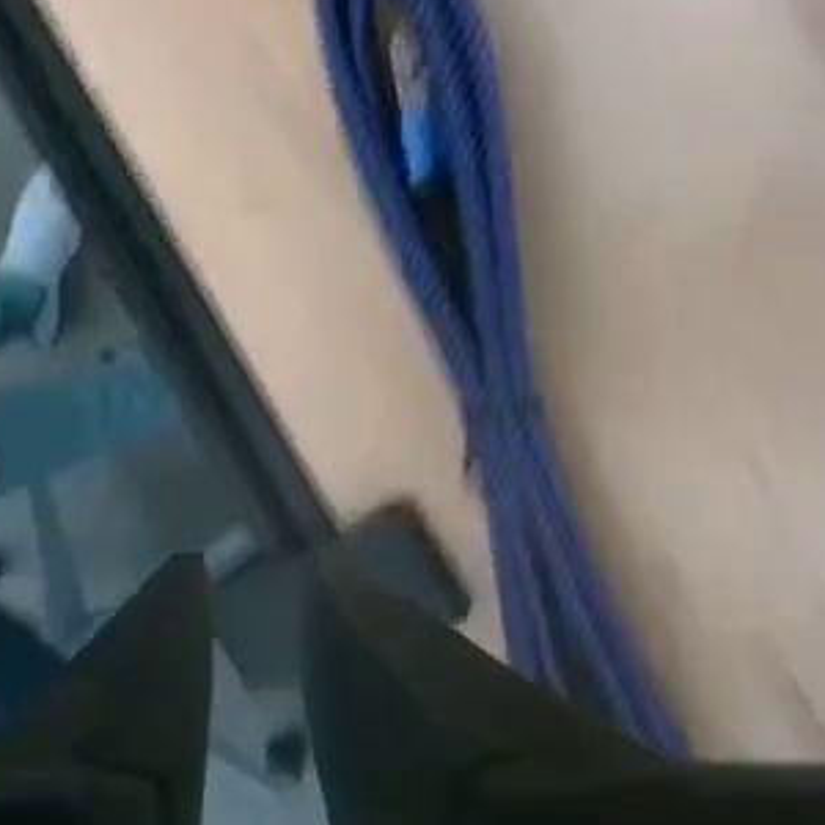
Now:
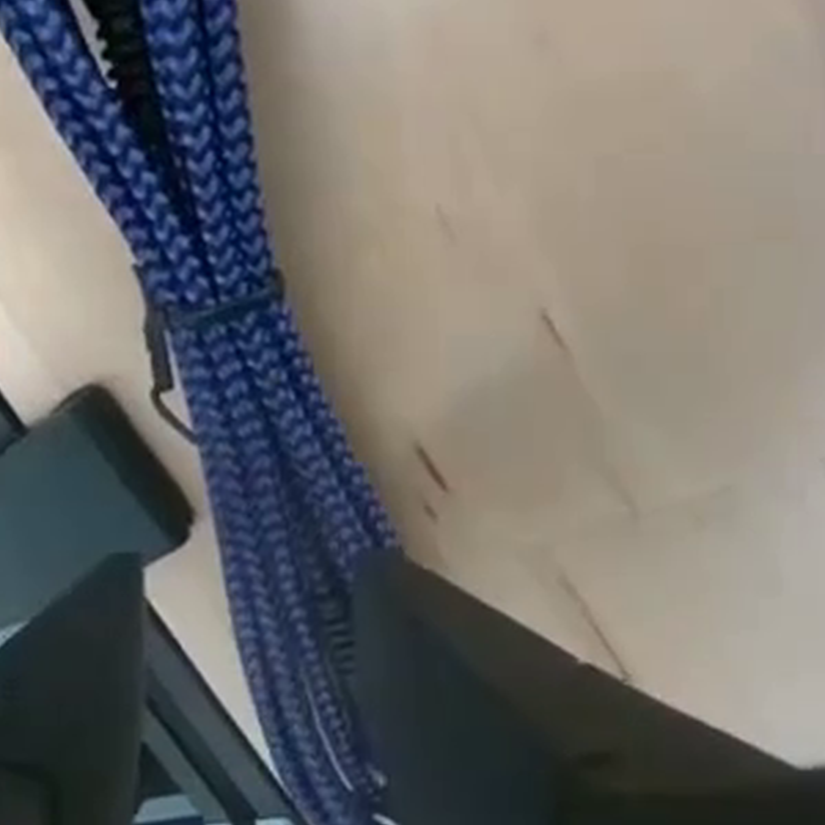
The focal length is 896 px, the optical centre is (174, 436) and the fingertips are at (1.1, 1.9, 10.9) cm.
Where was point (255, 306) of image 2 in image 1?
[516, 414]
